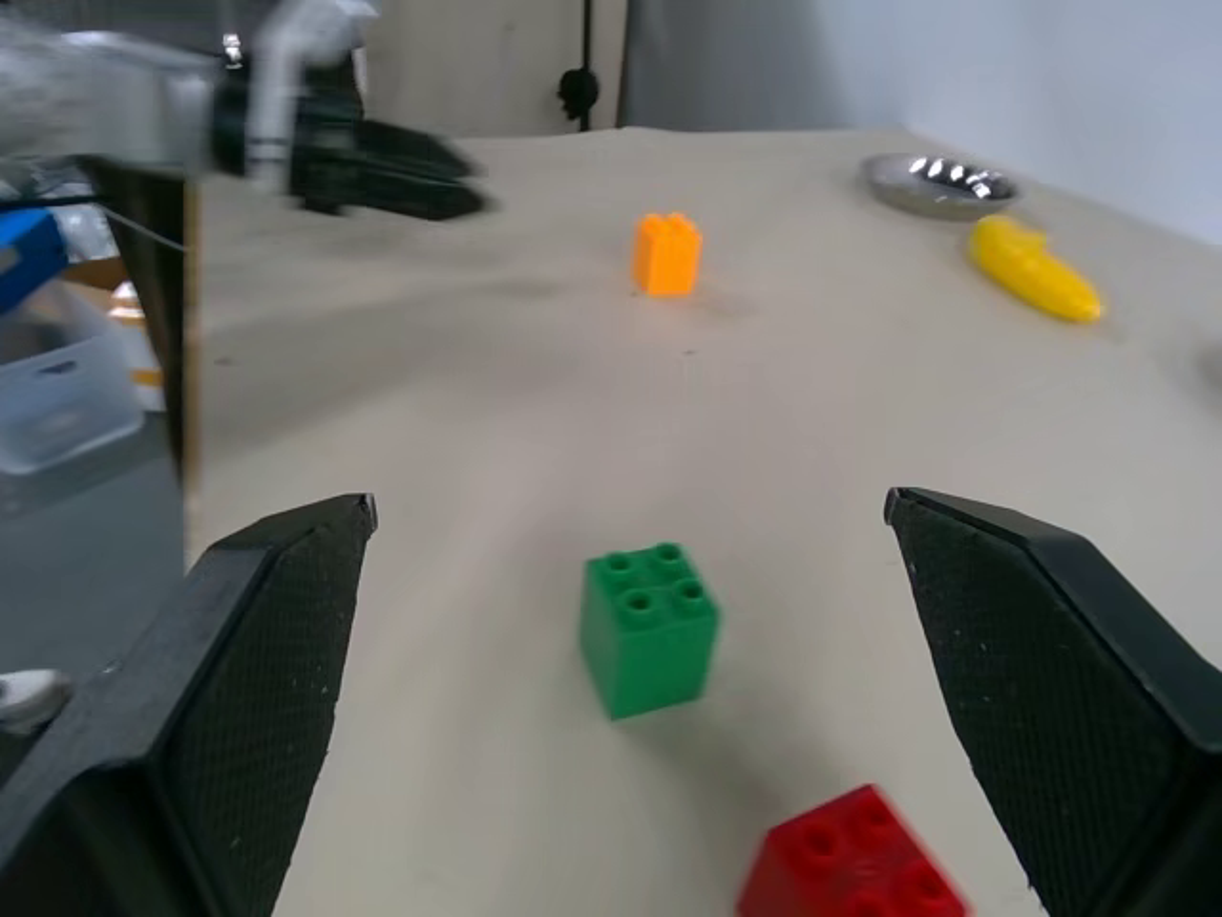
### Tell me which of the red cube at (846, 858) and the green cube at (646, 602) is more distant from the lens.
In terms of distance to the camera, between the red cube at (846, 858) and the green cube at (646, 602) the larger belongs to the green cube.

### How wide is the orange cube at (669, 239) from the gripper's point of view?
Measured across, the orange cube at (669, 239) comes to 4.0 cm.

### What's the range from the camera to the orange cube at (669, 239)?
In this image, the depth of the orange cube at (669, 239) is roughly 46.0 cm.

